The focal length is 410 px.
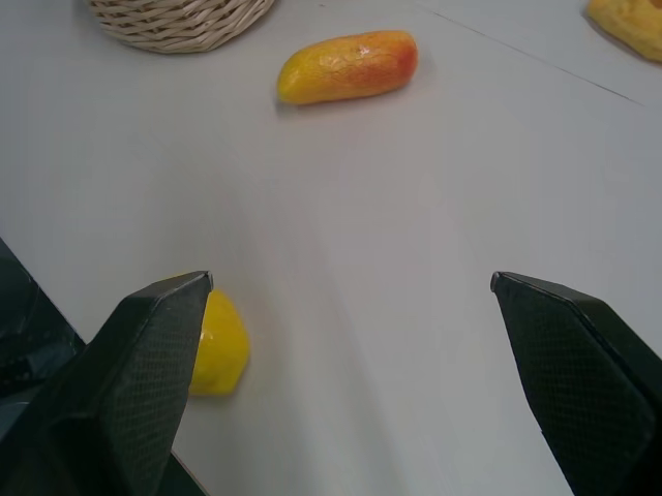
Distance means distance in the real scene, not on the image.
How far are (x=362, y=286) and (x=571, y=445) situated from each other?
7.65 inches

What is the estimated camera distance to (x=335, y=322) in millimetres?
253

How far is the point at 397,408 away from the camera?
22.7 centimetres

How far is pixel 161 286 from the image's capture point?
83mm

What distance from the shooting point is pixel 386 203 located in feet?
0.96

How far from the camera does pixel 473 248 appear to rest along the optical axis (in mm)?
271

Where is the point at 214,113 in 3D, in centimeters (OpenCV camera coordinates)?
(-9.4, -11.5, 34.8)

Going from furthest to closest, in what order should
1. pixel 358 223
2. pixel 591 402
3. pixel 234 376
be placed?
pixel 358 223
pixel 234 376
pixel 591 402

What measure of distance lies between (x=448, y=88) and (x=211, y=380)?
0.963ft

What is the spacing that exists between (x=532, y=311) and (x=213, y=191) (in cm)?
26.5

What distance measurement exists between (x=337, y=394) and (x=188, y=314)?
6.52 inches

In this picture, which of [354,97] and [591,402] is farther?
[354,97]

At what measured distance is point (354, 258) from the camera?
0.900ft

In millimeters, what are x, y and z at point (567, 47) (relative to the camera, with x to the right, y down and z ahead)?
(219, -181, 365)

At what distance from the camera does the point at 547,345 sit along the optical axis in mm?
79

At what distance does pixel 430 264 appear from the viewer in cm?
26.8

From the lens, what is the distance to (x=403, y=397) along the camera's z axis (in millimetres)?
230

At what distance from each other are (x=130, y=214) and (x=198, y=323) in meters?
0.25

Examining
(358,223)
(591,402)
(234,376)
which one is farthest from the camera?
(358,223)

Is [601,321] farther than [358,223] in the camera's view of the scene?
No

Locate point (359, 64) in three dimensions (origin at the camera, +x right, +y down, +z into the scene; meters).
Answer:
(0.026, -0.138, 0.306)

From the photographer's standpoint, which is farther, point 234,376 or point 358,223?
point 358,223

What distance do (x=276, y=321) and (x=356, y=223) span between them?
8.8 centimetres
